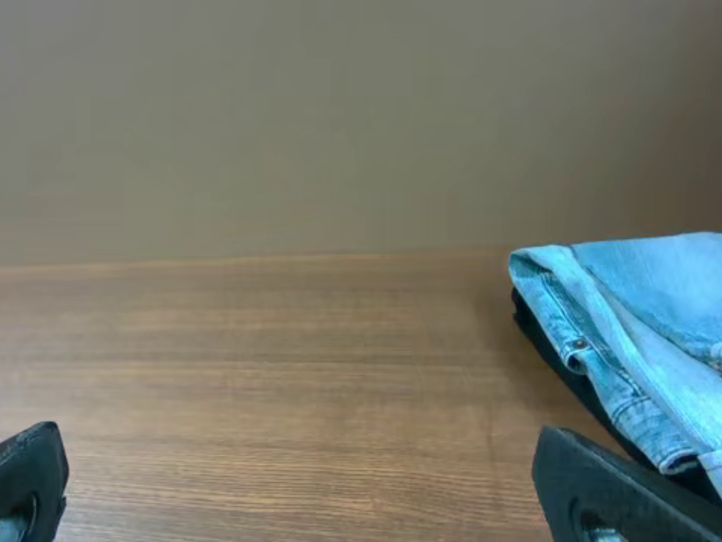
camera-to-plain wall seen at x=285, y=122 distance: 56.1 cm
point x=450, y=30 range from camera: 51.2 cm
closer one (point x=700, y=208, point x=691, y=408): point x=691, y=408
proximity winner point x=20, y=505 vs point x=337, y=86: point x=20, y=505
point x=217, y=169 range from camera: 58.8 cm
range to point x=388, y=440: 34.1 cm
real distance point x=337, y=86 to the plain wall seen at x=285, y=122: 7.3 cm
